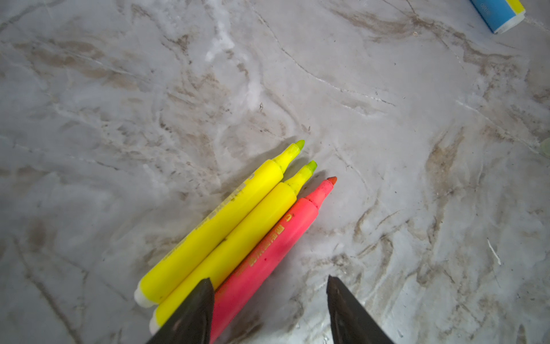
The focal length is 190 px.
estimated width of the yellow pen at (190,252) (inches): 0.6
